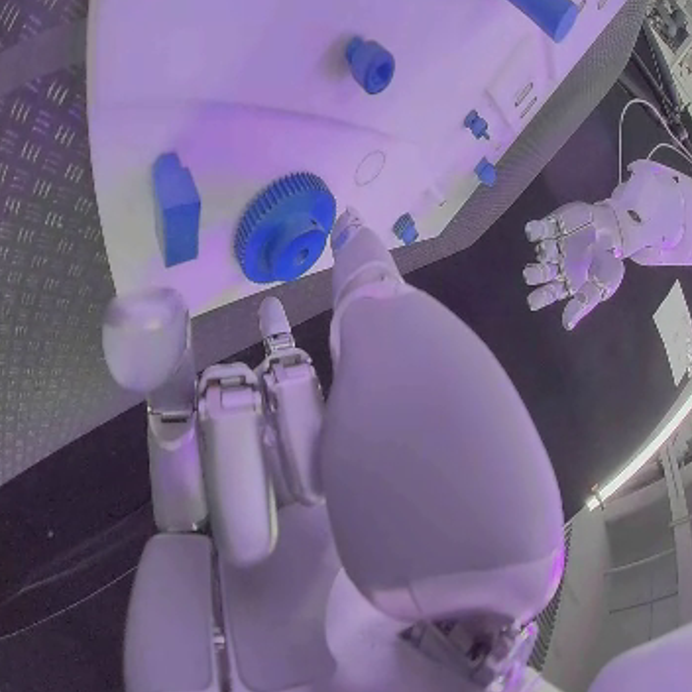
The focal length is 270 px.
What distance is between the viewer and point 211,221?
0.113 metres

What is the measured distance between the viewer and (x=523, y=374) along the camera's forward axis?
2.938 feet

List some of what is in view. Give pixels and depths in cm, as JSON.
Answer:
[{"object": "gear", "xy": [286, 227], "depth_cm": 12.4}]

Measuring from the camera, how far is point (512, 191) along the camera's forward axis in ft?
1.611

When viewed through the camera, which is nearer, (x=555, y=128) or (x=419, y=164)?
(x=419, y=164)

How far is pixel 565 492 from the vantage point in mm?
857

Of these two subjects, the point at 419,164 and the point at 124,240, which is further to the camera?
the point at 419,164

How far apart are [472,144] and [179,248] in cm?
26.1

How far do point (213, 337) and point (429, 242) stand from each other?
33.7 cm

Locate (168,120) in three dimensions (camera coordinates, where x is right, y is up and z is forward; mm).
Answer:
(-60, 60, 65)

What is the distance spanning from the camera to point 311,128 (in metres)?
0.106

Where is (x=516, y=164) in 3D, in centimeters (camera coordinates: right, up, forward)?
(28.8, 24.7, 35.2)

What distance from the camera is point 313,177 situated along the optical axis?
128 millimetres

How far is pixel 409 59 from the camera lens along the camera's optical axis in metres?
0.094

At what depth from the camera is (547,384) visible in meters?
0.860

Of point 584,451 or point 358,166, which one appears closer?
point 358,166

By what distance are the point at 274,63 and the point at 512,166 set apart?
17.40 inches

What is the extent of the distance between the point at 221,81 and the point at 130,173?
0.043 metres
